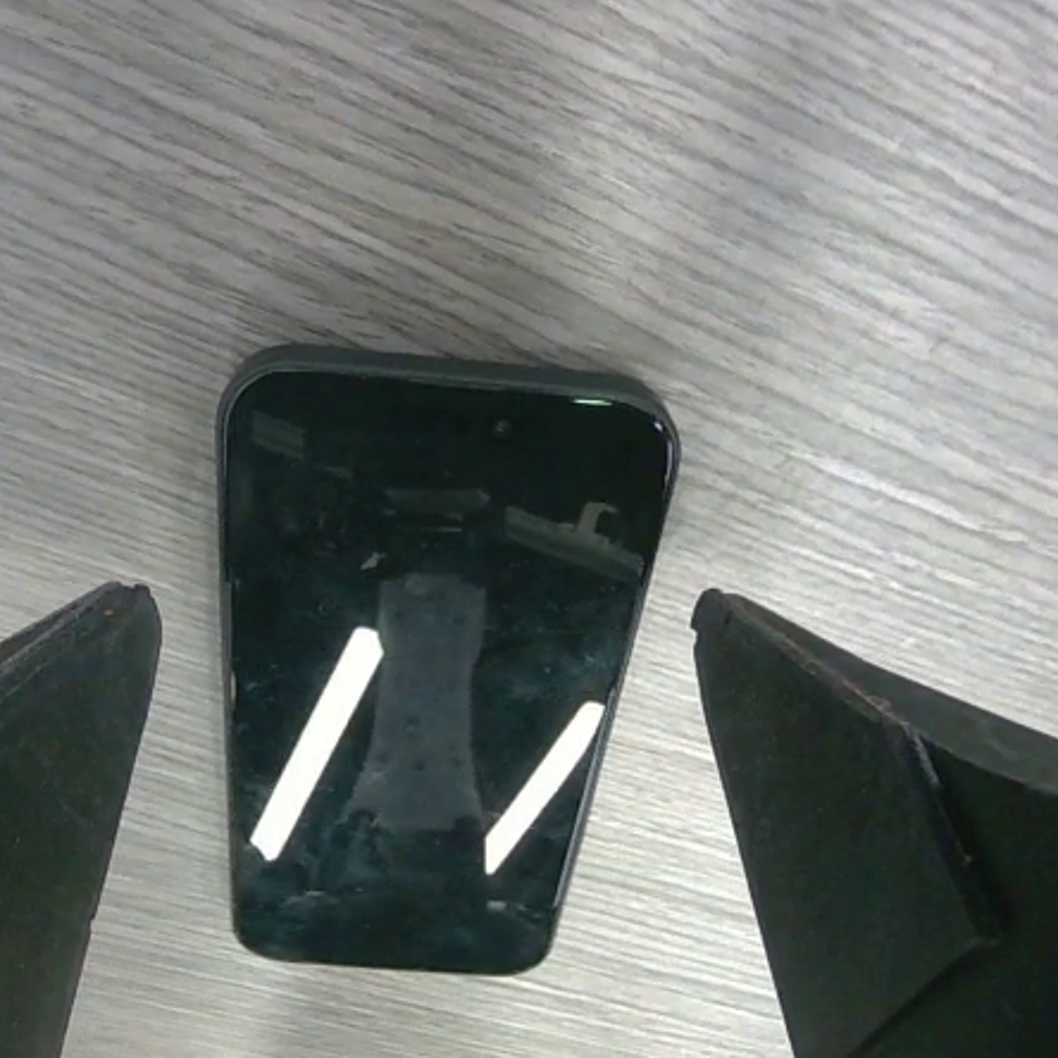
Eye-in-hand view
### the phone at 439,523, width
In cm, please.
6.9

